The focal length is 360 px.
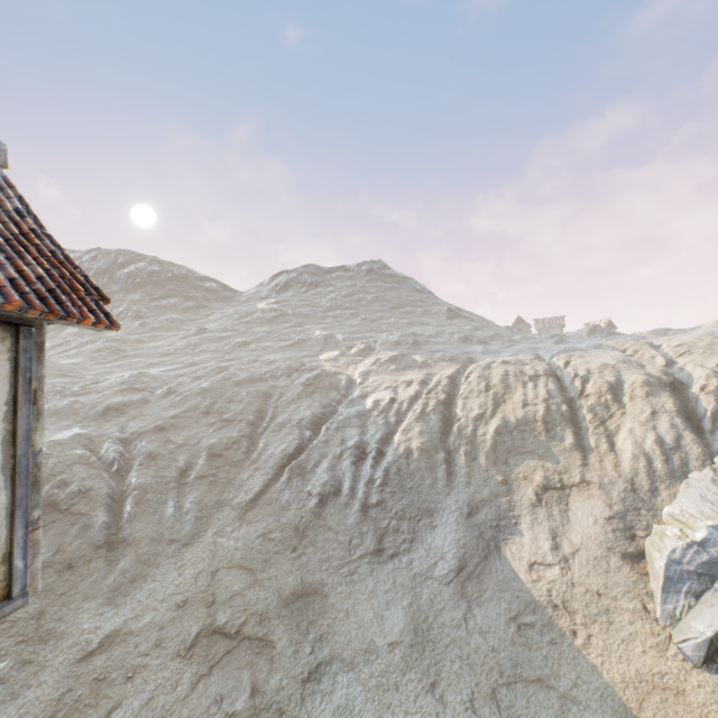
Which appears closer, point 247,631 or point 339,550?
point 247,631

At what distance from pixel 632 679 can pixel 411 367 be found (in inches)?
1338

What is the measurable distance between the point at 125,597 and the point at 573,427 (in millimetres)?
28272

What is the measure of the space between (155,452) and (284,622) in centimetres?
1678

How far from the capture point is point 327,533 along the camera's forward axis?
20.1 metres

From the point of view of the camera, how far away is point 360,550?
1889 cm

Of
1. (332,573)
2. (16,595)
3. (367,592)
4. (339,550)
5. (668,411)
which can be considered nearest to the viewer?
(16,595)

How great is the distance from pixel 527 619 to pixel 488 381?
22.0m

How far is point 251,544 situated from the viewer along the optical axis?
1956 centimetres

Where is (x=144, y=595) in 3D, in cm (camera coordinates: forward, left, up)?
(1680, 1005, -1105)

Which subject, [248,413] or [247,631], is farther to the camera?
[248,413]

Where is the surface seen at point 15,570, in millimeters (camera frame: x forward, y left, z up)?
(3590, 3438, -2115)

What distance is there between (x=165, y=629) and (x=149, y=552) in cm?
514

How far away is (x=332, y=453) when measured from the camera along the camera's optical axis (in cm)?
2633

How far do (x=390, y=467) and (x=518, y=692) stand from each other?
522 inches

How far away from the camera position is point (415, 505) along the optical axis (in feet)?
70.7

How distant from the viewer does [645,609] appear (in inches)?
546

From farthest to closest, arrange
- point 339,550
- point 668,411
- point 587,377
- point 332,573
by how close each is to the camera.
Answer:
1. point 587,377
2. point 668,411
3. point 339,550
4. point 332,573

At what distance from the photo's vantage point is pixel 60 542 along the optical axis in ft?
61.5

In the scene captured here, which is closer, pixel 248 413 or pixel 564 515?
pixel 564 515

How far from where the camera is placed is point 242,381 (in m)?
40.2

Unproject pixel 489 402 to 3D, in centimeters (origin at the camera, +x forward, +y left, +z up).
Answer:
(3059, -1114, -368)

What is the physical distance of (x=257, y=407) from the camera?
34.5 meters
